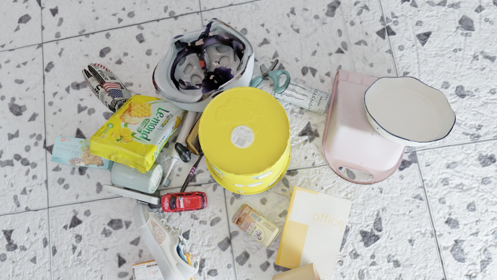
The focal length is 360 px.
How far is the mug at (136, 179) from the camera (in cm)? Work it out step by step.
Edge pixels: (110, 177), (161, 178)
Actual size ≈ 13.3 cm
Apparent size = √((161 - 110)² + (178 - 177)²) = 51 px
Distance from the camera = focal length · actual size / apparent size = 360 · 13.3 / 51 = 93.9 cm
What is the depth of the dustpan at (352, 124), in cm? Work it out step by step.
Edge pixels: (363, 74), (363, 184)
Actual size ≈ 28.6 cm
Apparent size = 184 - 74 = 110 px
Distance from the camera = focal length · actual size / apparent size = 360 · 28.6 / 110 = 93.6 cm
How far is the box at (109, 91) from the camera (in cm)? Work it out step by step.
Edge pixels: (87, 66), (123, 103)
Actual size ≈ 14.7 cm
Apparent size = √((123 - 87)² + (103 - 66)²) = 52 px
Distance from the camera = focal length · actual size / apparent size = 360 · 14.7 / 52 = 101.8 cm
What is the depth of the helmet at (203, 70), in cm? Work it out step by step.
Edge pixels: (156, 92), (248, 40)
Actual size ≈ 27.2 cm
Apparent size = √((248 - 156)² + (92 - 40)²) = 106 px
Distance from the camera = focal length · actual size / apparent size = 360 · 27.2 / 106 = 92.4 cm
